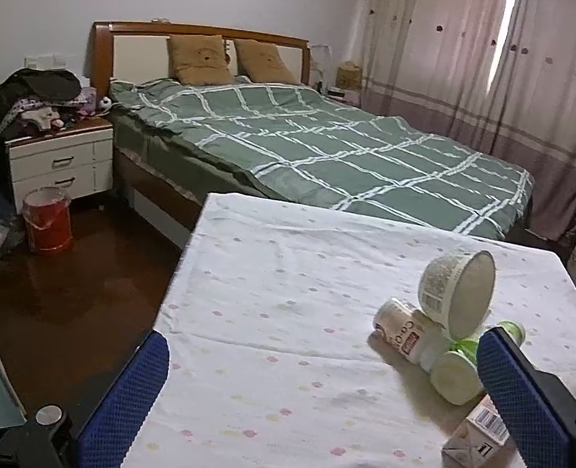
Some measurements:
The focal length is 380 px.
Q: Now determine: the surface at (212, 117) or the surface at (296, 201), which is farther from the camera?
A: the surface at (212, 117)
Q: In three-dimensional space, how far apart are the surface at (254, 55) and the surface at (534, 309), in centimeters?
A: about 267 centimeters
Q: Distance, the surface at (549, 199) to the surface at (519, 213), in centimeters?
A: about 177 centimeters
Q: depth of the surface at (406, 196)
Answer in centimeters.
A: about 130 centimeters
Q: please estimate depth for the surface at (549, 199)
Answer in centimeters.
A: about 266 centimeters
